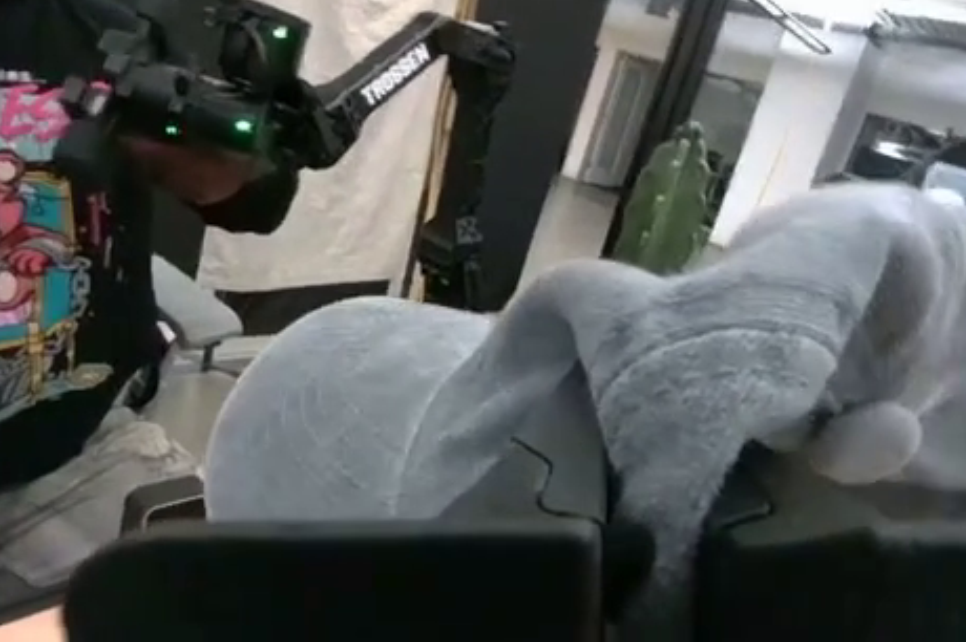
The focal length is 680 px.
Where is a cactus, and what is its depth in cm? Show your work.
Pixel: (662, 233)
Edges: (635, 187), (708, 206)
Size in pixels = √((708 − 635)² + (206 − 187)²) = 75 px
Physical size ≈ 6.7 cm
Distance = focal length × physical size / size in pixels = 680 × 6.7 / 75 = 60.7 cm
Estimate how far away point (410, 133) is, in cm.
266.6
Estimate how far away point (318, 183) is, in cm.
247.3
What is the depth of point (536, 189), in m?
3.234
